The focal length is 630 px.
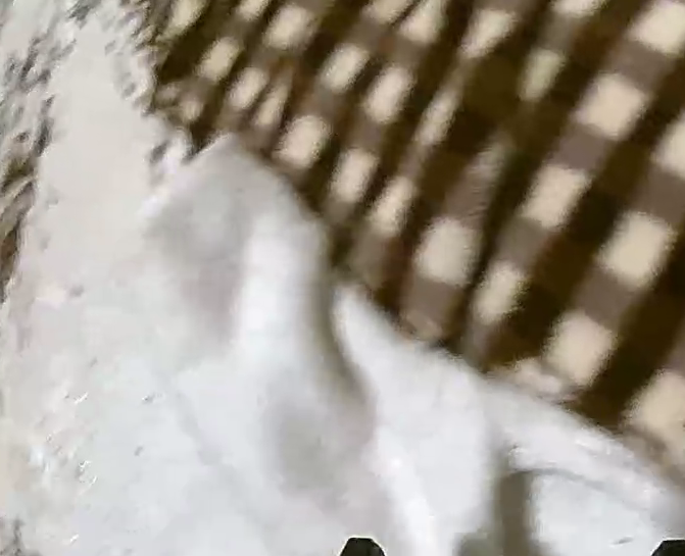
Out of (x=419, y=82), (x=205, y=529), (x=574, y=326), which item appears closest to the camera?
(x=574, y=326)

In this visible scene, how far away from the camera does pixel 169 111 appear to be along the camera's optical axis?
30.5 centimetres

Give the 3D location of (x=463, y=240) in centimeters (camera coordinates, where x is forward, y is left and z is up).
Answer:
(18.1, -3.5, 1.1)

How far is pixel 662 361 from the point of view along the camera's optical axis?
0.461 feet

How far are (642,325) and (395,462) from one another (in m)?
0.081

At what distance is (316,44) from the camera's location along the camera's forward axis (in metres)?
0.238

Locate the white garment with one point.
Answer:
(276, 416)

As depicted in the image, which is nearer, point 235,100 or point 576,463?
point 576,463

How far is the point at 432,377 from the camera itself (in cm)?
17.3

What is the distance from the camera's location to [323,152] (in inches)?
9.01

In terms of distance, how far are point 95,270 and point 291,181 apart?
0.177 metres

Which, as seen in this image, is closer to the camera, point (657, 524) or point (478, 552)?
point (657, 524)

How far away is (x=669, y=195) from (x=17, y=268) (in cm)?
53.2

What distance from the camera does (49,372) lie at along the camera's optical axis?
0.412 metres

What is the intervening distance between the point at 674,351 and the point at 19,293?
521mm

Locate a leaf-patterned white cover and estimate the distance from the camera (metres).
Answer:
(8, 182), 0.591 metres

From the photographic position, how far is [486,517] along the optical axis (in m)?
0.159

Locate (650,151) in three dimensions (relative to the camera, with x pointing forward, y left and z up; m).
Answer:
(0.148, -0.078, 0.036)

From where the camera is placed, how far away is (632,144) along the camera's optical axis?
0.497ft
